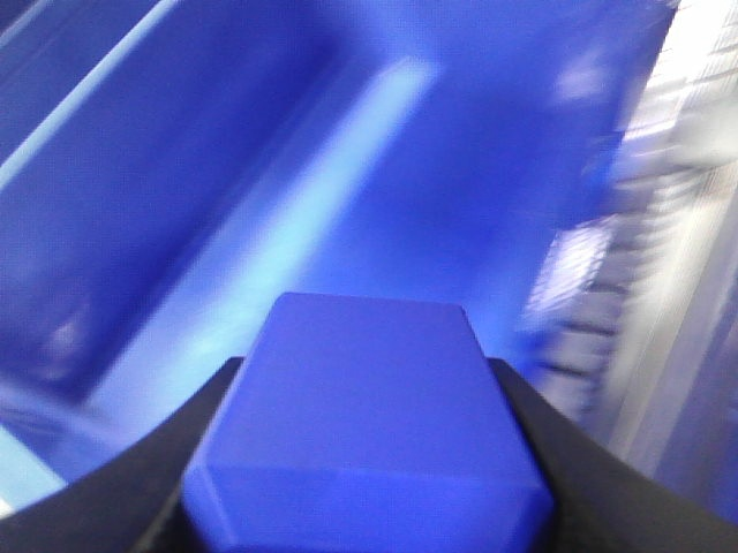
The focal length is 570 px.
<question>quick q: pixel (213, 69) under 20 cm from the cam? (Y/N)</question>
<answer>N</answer>
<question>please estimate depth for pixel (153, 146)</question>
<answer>45.2 cm</answer>
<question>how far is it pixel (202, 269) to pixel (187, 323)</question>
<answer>5.2 cm</answer>
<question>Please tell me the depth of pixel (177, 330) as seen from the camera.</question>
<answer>47.2 cm</answer>
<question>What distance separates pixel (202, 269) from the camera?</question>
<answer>50.1 cm</answer>
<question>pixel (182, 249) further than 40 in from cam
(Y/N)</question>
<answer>N</answer>
